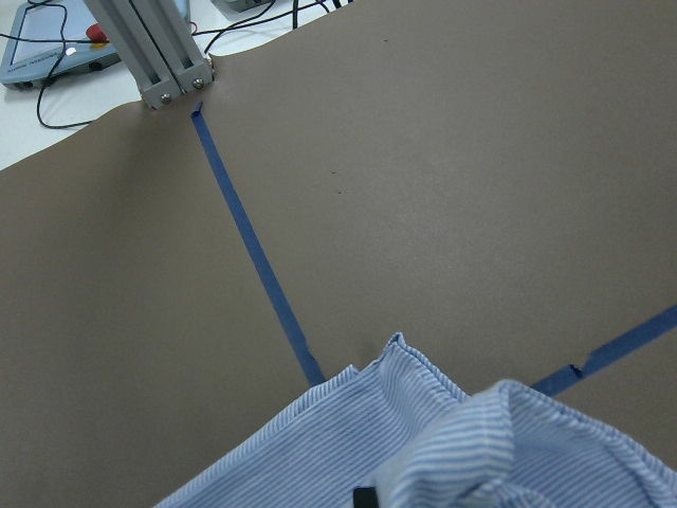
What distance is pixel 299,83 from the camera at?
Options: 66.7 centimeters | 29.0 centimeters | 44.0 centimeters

44.0 centimeters

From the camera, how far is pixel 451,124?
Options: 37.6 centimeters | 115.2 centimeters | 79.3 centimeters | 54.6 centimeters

37.6 centimeters

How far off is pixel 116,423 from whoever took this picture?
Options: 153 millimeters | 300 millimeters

300 millimeters

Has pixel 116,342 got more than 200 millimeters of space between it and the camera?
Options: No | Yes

Yes

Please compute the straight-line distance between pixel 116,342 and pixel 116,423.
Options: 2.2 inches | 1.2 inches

2.2 inches

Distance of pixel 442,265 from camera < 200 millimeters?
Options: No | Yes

No

